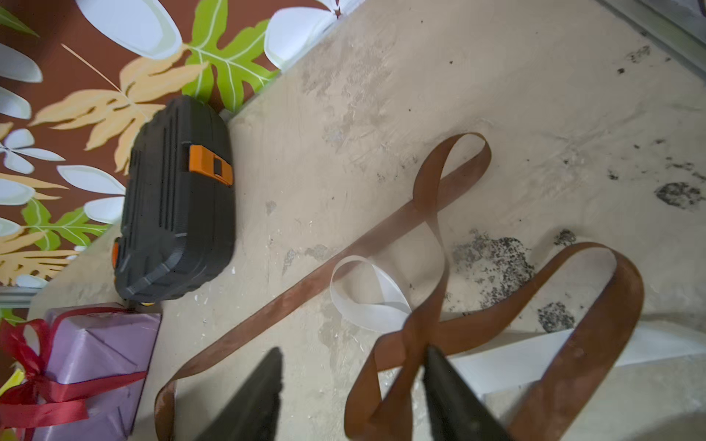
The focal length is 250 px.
Is the lilac box seen at (104, 345) situated farther than 50 centimetres from the tips of the gripper's fingers, straight-line? Return JSON.
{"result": false}
Horizontally, relative to the brown satin ribbon seen at (555, 401), is the lilac box seen at (104, 345) left or right in the picture? Return JSON.
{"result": "left"}
To end up at the lilac box seen at (104, 345), does the brown satin ribbon seen at (555, 401) have to move farther from the camera or closer to it? Return JSON.
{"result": "farther"}
up or down in the image to move the gripper away from the brown satin ribbon seen at (555, 401)? Return JSON.
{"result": "up"}
